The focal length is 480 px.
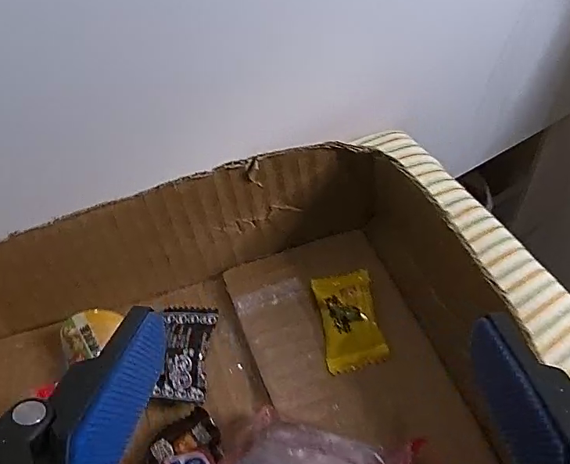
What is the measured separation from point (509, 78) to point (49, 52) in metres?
0.370

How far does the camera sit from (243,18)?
231 mm

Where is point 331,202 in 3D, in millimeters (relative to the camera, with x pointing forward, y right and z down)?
(237, 23, -15)

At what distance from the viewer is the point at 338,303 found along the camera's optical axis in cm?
21.8

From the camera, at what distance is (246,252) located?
241mm

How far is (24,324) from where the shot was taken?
223mm

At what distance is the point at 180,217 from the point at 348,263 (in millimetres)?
87

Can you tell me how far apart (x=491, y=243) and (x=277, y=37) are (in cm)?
16.3

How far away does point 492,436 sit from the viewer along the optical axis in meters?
0.178

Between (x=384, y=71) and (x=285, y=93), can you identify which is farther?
(x=384, y=71)

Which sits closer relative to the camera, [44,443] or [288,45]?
[44,443]

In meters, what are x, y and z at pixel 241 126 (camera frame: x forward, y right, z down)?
(0.282, -0.026, -0.062)

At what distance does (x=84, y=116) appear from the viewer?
0.736 feet

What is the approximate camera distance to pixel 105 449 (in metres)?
0.078

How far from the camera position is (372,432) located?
189mm

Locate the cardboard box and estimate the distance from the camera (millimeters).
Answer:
[234, 212], 225 millimeters

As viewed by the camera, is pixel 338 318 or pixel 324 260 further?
pixel 324 260

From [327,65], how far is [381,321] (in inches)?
6.17
